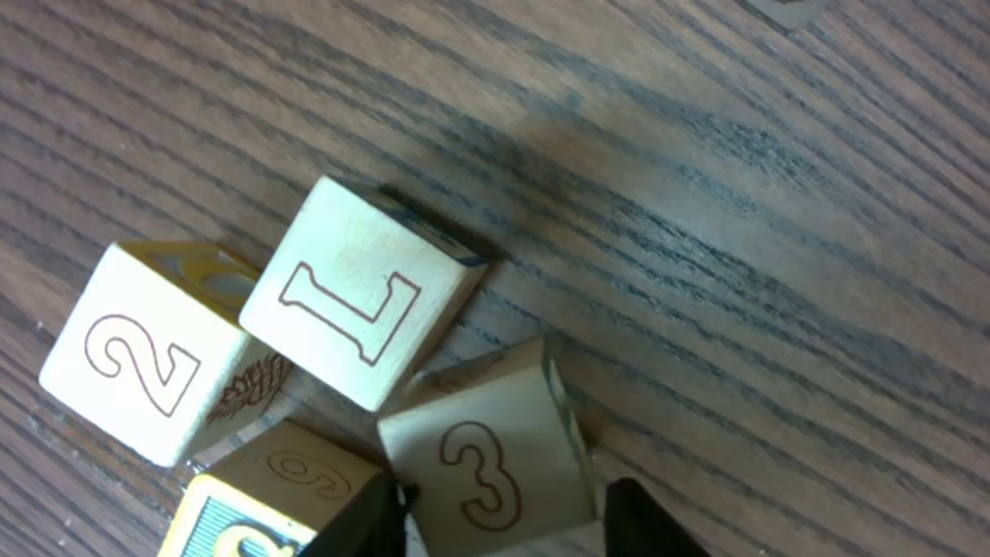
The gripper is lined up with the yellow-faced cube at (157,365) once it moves 2.5 inches to the left and 0.8 inches up.
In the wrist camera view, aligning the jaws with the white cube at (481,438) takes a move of 0.2 inches to the left and 0.5 inches up.
